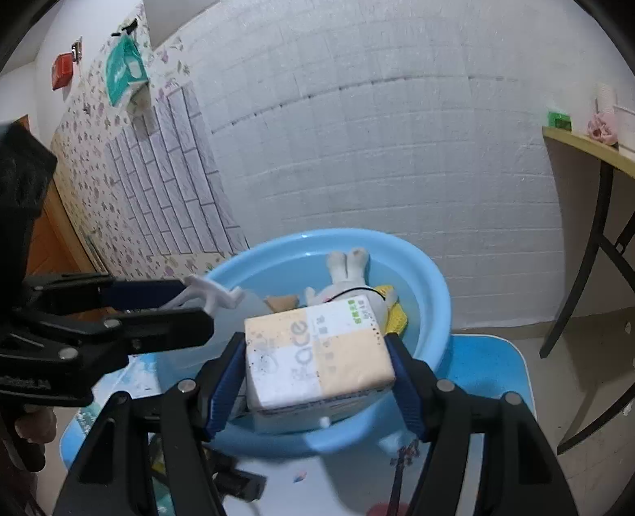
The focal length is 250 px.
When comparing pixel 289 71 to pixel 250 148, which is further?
pixel 250 148

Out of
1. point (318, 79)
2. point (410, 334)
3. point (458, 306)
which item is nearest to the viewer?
point (410, 334)

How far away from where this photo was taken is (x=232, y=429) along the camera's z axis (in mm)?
111

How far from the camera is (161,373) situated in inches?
5.86

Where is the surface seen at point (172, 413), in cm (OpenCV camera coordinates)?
(-4.4, 4.6, 5.5)

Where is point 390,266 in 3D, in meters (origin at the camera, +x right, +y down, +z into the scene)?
(0.074, 0.008, 0.246)

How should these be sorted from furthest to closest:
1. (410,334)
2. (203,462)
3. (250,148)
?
(250,148) > (410,334) > (203,462)

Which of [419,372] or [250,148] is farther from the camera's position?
[250,148]

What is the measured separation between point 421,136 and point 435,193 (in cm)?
14.3

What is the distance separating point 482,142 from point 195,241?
3.176 ft

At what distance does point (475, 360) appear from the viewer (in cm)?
19.8

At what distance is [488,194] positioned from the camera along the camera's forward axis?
1.632 feet

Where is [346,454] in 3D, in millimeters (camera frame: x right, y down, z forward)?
(24, 159, 155)

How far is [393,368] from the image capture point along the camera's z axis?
9.3 centimetres

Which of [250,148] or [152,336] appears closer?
[152,336]

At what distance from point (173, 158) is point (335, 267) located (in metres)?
0.73

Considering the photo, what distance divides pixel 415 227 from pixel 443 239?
0.08 metres

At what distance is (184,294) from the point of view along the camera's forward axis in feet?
0.48

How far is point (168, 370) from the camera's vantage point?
0.501ft

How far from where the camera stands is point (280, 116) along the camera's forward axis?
54.3 centimetres

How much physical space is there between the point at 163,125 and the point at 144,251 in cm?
66.3

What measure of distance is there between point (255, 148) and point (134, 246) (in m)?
0.90

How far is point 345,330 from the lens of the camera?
0.343 feet
